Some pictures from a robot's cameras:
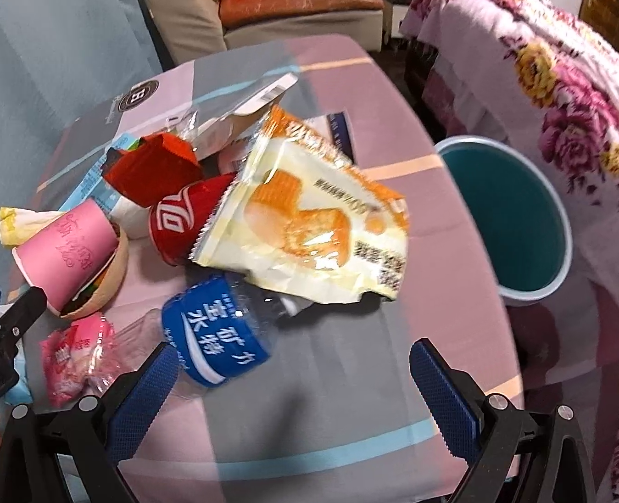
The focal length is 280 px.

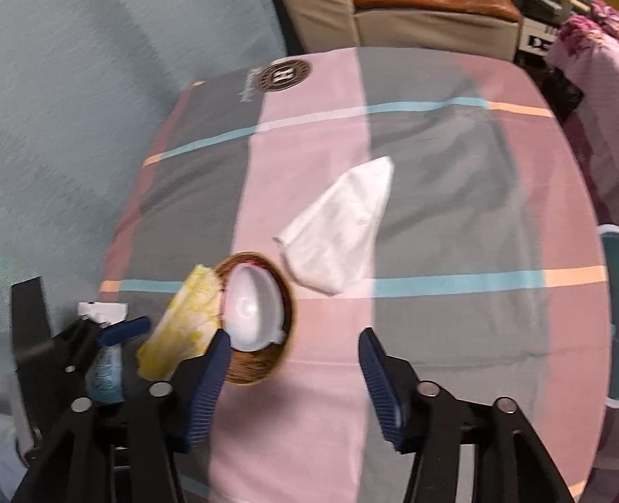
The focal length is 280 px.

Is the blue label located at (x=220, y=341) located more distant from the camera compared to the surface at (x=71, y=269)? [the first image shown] no
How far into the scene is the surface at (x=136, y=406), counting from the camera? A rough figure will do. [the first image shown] The depth is 67 millimeters.
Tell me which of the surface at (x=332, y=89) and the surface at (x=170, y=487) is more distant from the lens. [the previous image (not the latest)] Farther: the surface at (x=332, y=89)
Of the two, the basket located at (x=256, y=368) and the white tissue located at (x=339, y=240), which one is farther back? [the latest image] The white tissue is the farther one.
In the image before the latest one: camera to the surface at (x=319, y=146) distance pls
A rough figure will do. Around 167 millimeters.
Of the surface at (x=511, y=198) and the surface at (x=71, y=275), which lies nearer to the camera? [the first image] The surface at (x=71, y=275) is closer.
